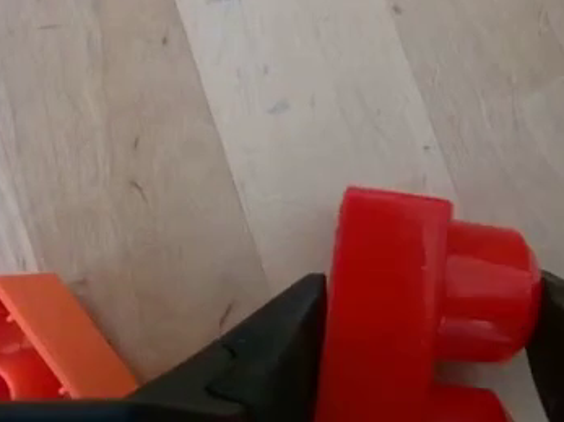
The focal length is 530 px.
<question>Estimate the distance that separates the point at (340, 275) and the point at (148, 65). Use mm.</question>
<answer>The vector from the point at (340, 275) to the point at (148, 65) has a length of 75 millimeters.</answer>
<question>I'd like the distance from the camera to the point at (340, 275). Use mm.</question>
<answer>Seen from the camera, the point at (340, 275) lies at a depth of 87 millimeters.</answer>
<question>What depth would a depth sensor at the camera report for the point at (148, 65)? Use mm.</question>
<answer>The range from the camera to the point at (148, 65) is 131 millimeters.</answer>
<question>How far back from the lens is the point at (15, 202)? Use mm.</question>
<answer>Along the camera's viewing axis, the point at (15, 202) is 133 millimeters out.</answer>
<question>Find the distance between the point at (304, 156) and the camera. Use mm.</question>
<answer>The distance from the camera to the point at (304, 156) is 124 millimeters.</answer>
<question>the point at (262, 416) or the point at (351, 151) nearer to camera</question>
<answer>From the camera's viewpoint, the closer of the point at (262, 416) and the point at (351, 151) is the point at (262, 416).</answer>
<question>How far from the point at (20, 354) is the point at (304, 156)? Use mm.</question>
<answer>The real-world distance between the point at (304, 156) and the point at (20, 354) is approximately 69 millimeters.</answer>
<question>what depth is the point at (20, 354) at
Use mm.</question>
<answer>The depth of the point at (20, 354) is 109 millimeters.</answer>
